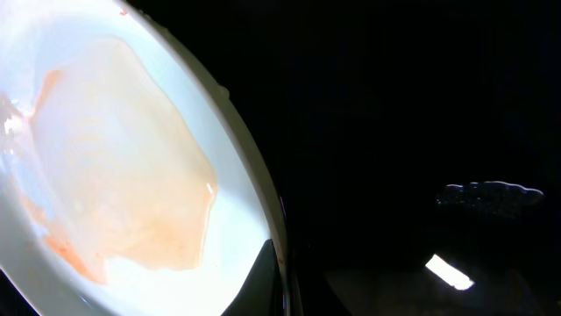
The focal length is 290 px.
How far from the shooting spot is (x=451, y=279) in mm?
79

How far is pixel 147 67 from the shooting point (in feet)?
0.328

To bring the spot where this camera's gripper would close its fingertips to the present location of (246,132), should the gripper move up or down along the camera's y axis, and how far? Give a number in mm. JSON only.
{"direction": "up", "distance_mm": 42}

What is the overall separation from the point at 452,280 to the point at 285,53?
0.078 metres

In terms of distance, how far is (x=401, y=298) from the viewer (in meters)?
0.088

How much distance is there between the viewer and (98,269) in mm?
160

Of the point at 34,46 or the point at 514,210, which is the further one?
the point at 34,46

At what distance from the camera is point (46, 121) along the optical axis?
13.6cm

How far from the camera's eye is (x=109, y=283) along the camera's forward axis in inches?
6.30

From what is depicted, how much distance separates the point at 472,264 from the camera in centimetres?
7.6

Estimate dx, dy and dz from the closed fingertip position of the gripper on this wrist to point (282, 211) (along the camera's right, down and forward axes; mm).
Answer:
(2, -17, 1)

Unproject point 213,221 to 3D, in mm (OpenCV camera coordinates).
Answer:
(-26, 26, 113)

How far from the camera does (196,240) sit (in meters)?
0.120

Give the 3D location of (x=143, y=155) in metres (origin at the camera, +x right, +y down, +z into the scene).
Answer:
(-0.055, 0.000, 0.116)

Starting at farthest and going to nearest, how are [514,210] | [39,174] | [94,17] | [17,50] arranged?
[39,174], [17,50], [94,17], [514,210]

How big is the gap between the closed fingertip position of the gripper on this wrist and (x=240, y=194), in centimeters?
2.6

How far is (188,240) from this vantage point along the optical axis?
123 mm

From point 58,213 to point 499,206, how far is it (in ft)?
0.659

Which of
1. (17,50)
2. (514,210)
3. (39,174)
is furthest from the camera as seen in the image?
(39,174)

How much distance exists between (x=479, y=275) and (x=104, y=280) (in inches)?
7.07

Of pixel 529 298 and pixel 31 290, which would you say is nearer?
pixel 529 298

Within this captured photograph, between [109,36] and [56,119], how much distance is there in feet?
0.191

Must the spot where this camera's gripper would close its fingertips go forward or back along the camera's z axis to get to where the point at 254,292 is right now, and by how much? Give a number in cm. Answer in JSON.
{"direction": "back", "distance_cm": 3.3}

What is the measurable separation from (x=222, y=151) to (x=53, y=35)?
0.285 feet

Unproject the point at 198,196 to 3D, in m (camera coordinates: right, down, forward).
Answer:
(-0.031, 0.015, 0.112)

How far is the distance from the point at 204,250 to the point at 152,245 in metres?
0.032

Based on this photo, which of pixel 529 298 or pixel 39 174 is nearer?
pixel 529 298
